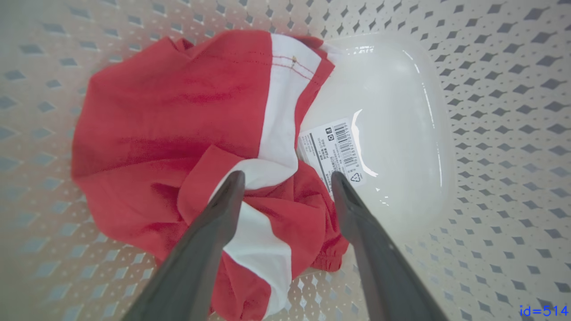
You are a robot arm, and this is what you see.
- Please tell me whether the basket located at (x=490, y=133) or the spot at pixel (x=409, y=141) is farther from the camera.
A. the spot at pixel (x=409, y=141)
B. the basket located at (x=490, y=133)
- A.
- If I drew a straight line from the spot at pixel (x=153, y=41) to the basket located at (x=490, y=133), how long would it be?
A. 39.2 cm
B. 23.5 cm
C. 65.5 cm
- B.
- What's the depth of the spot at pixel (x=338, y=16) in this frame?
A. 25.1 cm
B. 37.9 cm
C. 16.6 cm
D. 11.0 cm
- C.
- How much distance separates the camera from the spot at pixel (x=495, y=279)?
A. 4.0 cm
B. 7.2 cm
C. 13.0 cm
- C.
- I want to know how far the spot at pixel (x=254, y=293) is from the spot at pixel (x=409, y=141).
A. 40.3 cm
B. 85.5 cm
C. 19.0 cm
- C.
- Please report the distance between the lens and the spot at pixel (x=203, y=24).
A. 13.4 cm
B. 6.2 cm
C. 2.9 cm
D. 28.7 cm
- A.
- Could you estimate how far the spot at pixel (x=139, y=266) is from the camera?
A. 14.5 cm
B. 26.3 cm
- A.
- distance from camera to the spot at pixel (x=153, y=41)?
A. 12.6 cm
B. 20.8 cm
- A.
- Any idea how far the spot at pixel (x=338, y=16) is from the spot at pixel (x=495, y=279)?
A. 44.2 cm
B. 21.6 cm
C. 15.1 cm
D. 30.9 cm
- B.
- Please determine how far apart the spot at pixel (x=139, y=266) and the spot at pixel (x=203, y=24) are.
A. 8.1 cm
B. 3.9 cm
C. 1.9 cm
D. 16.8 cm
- D.
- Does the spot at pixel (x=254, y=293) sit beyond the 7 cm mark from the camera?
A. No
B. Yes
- B.
